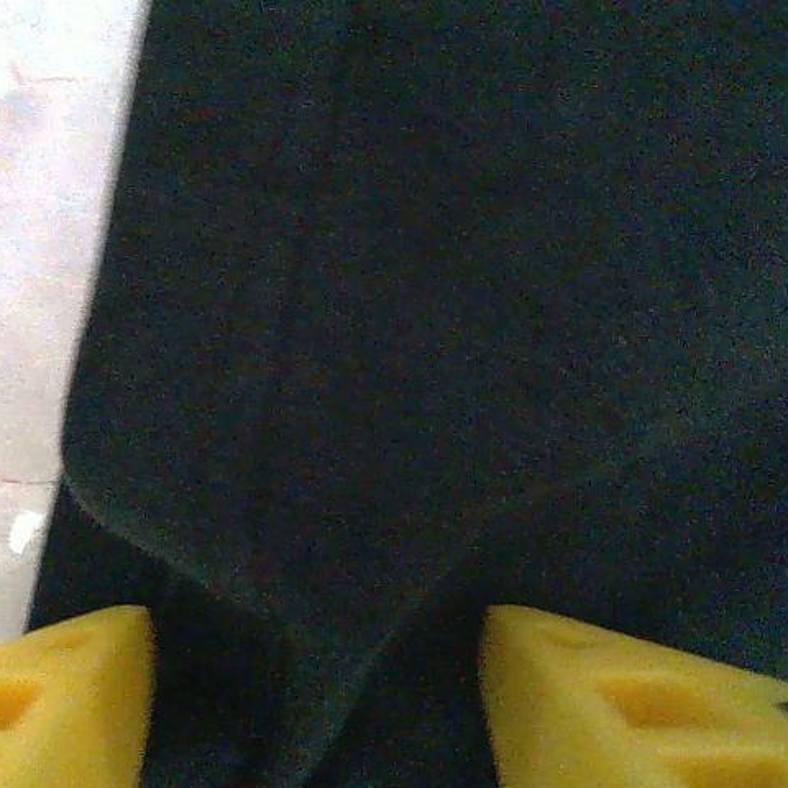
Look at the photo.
- The gripper should point straight at the t-shirt at (339, 411). How far must it move in each in-plane direction? (Unit: cm) Format: JSON Count right and up as positive.
- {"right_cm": 0.3, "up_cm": 2.9}
- Along the direction of approach, how far does the t-shirt at (339, 411) lie ahead of the tips? (Unit: cm) Format: JSON
- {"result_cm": 1.5}
